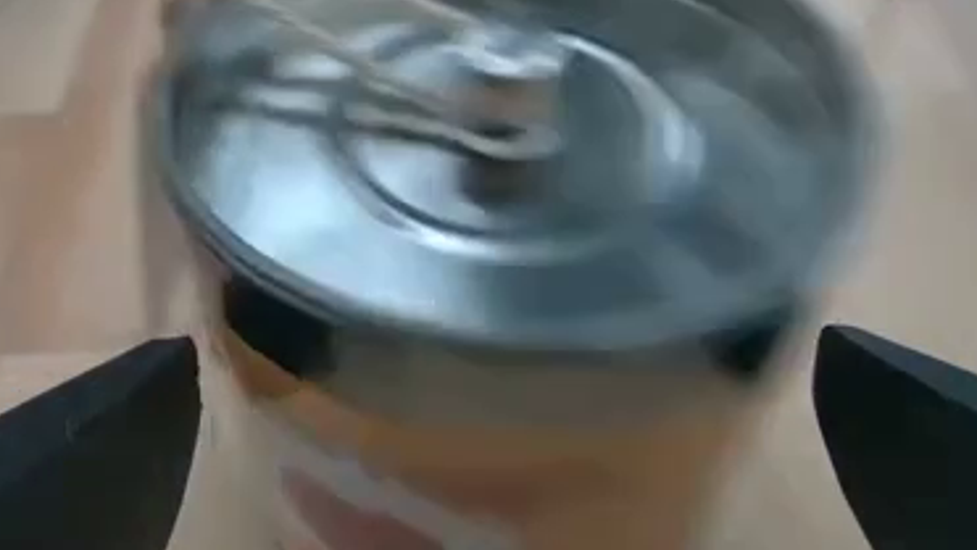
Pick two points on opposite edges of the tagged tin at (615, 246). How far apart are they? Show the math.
True span ≈ 6.5 cm
Edge pixels: (227, 367), (864, 170)
Span in pixels = √((864 − 227)² + (367 − 170)²) = 667 px
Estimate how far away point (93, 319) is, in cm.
18.1
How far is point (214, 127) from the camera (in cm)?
8.6
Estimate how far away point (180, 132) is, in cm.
8.5
